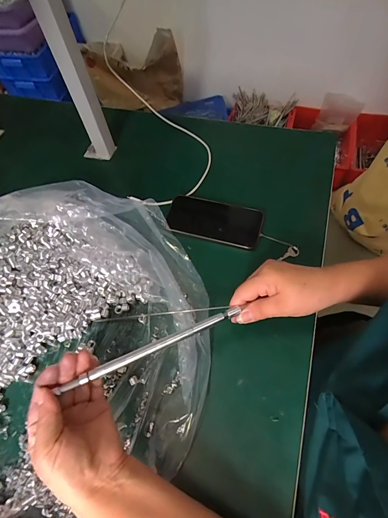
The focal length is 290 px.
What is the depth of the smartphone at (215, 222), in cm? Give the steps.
Edge pixels: (168, 212), (260, 232)
True size across the line of sight ≈ 16.0 cm
Size in the image = √((260 - 168)² + (232 - 212)²) = 94 px
Depth = focal length · true size / size in the image = 290 · 16.0 / 94 = 49.4 cm
